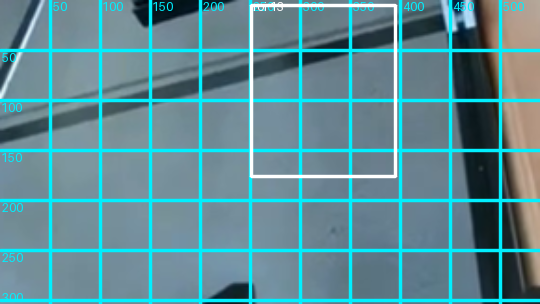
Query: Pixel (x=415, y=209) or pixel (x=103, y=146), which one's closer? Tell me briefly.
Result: Looks like pixel (x=415, y=209).
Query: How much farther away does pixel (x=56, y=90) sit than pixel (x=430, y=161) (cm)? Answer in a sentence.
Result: That's about 90 cm.
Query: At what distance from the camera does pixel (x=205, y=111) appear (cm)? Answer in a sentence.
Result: I'd estimate 187 cm.
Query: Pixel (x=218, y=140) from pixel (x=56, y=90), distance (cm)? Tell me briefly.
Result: Just about 83 cm.
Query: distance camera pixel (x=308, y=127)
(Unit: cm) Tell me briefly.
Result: 165 cm, roughly.
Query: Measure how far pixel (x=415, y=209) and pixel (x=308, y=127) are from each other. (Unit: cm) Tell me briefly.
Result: Roughly 42 cm in a straight line.
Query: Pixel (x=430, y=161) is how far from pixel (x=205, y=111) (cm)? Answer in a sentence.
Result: I'd say 74 cm.
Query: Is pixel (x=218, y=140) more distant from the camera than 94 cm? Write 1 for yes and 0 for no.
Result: 1
